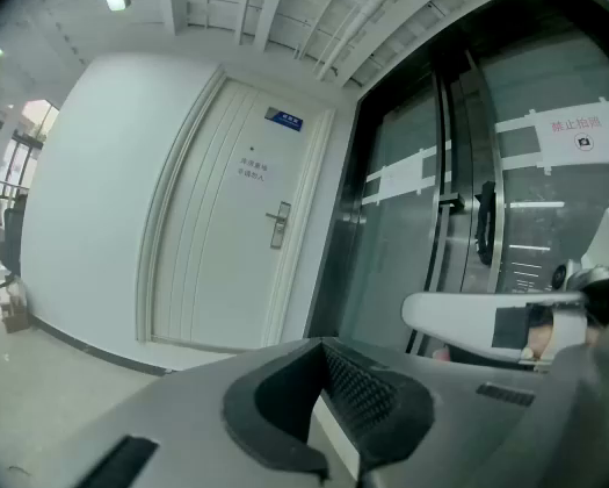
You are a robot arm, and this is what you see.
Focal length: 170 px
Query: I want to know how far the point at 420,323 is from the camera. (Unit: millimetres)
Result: Its depth is about 81 mm.
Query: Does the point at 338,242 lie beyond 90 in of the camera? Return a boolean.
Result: False
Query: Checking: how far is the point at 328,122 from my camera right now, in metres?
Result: The camera is 1.316 m from the point at 328,122.
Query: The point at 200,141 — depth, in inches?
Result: About 42.1 in.
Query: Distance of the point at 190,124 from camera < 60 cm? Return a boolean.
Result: False
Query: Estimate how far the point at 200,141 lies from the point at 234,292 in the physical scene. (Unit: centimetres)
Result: About 110.0 cm.
